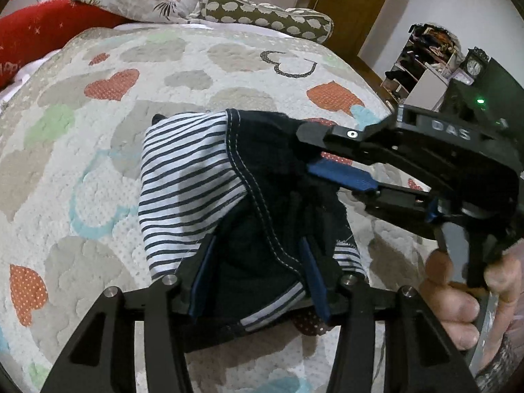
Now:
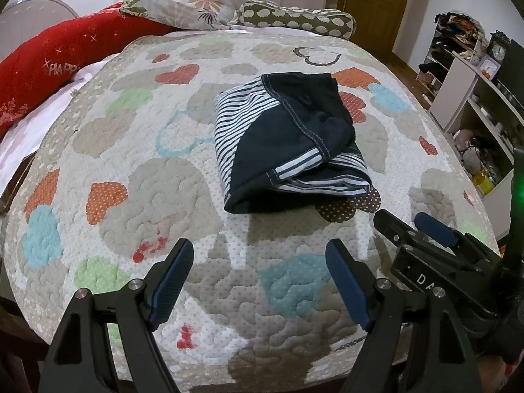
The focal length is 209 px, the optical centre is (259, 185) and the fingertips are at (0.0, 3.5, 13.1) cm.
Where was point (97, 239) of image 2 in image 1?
[34, 347]
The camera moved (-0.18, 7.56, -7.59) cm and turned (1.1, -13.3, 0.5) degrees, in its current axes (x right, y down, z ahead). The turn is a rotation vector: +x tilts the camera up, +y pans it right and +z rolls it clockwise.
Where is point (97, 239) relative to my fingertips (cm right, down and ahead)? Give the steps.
In image 1: (34, 347)
Lens distortion: too large to triangulate
Depth ~ 15.5 cm
Right of the camera ~ -16.0 cm
Down from the camera ~ 5.3 cm
From the fingertips = (right, down, depth) - fingertips = (-16.0, 5.3, 15.5) - (0.0, 3.5, 13.1) = (-16.0, 1.8, 2.4) cm
Is that point where the fingertips would close? no
